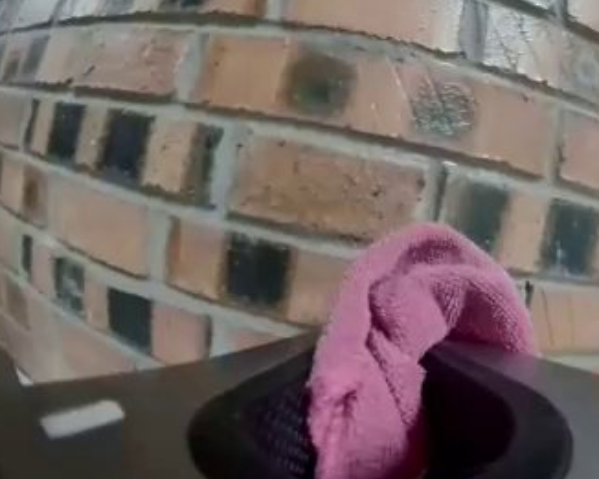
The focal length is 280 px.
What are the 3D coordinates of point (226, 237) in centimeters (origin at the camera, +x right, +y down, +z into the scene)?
(-4.5, -0.1, 17.7)

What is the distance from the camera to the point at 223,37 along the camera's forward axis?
15.6 centimetres

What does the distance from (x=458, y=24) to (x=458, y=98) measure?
0.163 ft

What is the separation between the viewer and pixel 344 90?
0.144 m

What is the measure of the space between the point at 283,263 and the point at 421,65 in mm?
144

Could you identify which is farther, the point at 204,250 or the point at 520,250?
the point at 204,250

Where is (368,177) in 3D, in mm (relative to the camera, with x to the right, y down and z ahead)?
(38, -35, 150)

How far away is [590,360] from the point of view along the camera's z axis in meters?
0.135

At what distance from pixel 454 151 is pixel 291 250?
0.113 m

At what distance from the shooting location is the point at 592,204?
0.378 feet

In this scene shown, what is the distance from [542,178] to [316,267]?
0.151m

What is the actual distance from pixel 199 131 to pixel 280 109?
54mm

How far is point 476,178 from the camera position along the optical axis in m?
0.134

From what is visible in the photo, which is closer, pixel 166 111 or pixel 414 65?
pixel 414 65

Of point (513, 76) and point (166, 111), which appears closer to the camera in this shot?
point (513, 76)

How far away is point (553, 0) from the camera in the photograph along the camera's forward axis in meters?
0.092

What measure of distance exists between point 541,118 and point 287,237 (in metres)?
0.174

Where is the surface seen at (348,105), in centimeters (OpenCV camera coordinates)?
(2.5, -7.6, 14.5)

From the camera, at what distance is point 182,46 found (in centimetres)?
16.3

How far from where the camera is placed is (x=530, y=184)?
12.6cm

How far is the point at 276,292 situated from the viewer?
0.176 metres
